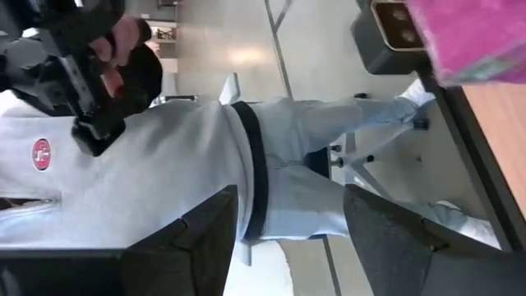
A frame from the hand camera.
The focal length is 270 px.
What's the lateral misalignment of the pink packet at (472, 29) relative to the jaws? right: 1.5in
